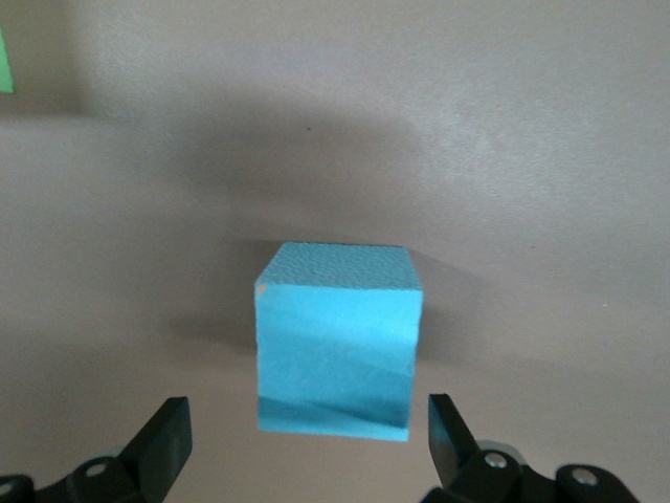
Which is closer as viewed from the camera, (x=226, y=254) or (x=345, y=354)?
(x=345, y=354)

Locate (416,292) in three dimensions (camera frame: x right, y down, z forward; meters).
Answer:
(0.026, 0.013, 0.135)

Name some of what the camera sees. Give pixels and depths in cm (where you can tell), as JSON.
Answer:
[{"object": "green block", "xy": [3, 58]}, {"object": "light blue block", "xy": [337, 340], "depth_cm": 14.1}]

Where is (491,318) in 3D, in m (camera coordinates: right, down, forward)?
(0.074, 0.031, 0.195)

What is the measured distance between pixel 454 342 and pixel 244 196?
0.405ft

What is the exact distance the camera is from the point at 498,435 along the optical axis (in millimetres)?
210

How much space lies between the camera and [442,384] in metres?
0.205

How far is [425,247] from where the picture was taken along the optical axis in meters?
0.189

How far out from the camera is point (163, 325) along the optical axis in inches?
8.20

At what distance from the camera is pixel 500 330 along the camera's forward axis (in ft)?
0.643

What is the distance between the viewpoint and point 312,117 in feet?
0.584

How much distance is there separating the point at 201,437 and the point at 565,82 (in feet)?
0.820

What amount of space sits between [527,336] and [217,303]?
0.153 m

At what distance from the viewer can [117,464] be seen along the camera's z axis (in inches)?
4.13

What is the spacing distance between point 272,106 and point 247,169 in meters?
0.030

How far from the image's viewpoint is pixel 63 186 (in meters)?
0.194

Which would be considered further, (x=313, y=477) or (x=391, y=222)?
(x=313, y=477)

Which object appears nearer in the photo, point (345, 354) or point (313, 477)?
point (345, 354)
